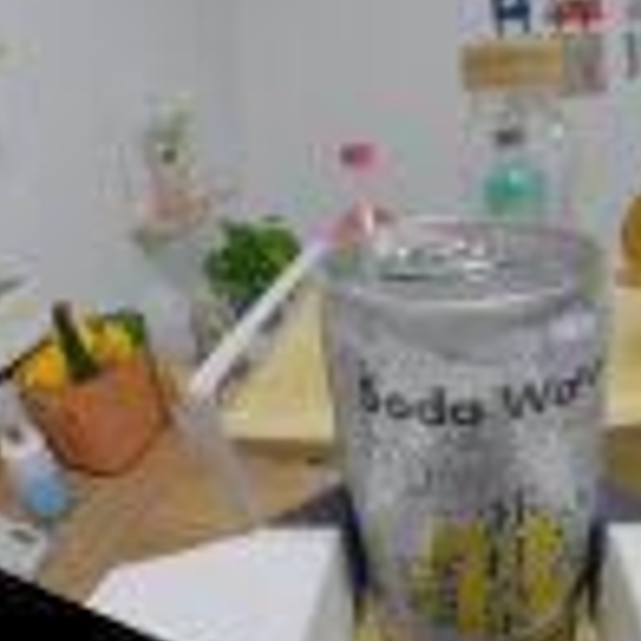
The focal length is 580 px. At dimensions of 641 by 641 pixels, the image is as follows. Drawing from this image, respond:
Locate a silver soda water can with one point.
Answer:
(467,441)

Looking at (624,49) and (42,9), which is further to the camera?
(624,49)

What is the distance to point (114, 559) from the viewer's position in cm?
60.3

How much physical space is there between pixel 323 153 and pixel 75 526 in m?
1.67

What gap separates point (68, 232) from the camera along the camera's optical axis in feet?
3.90

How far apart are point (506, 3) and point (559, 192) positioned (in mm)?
1848

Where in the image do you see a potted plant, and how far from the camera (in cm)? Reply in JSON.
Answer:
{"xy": [251, 258], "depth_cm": 144.8}

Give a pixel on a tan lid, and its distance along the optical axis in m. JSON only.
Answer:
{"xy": [513, 68], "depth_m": 0.172}

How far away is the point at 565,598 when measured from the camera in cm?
9.9

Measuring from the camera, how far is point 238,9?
6.205 ft

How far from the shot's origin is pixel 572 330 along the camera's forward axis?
78 millimetres

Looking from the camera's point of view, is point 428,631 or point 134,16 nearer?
point 428,631

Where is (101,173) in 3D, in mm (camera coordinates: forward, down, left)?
(1288, -322, 546)

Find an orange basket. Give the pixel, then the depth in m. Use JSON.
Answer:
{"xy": [101, 408], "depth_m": 0.709}

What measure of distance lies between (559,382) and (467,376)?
0.01 metres

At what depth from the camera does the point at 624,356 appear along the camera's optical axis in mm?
237

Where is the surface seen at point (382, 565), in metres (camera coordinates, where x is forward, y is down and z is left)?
(0.103, 0.048, -0.009)

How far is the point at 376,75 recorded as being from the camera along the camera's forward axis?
1.86m

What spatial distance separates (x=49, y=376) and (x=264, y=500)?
1.089 ft

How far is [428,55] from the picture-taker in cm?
178.9

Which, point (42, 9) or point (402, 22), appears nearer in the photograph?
point (42, 9)
